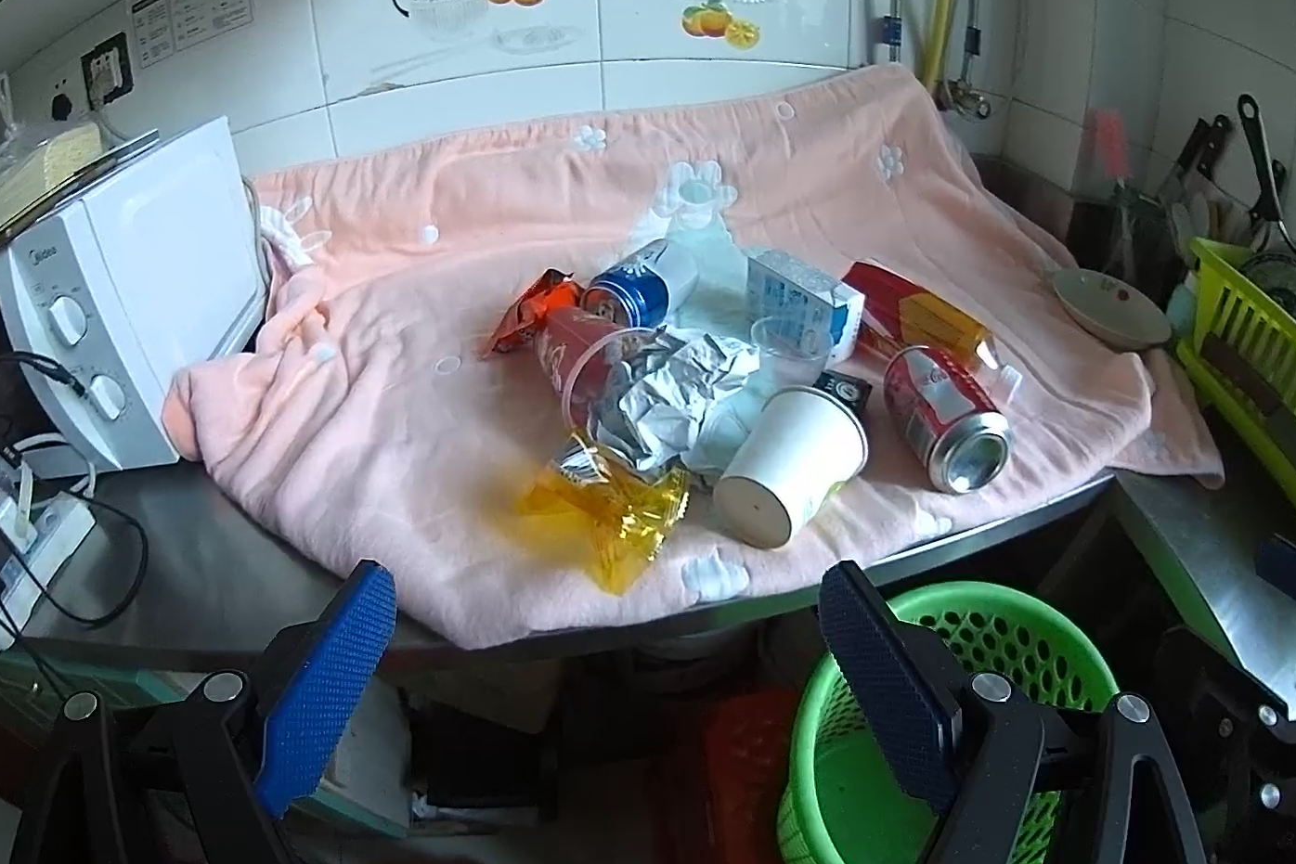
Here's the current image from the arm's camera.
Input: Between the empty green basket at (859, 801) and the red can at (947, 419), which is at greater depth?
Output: The empty green basket.
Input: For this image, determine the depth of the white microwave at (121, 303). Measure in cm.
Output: Roughly 31.5 centimeters.
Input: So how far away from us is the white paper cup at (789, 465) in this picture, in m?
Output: Roughly 0.301 meters.
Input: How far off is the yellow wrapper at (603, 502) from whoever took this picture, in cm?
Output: Roughly 29.0 centimeters.
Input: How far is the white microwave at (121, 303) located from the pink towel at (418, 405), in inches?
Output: Roughly 10.5 inches.
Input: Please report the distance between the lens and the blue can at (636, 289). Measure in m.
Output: Roughly 0.469 meters.
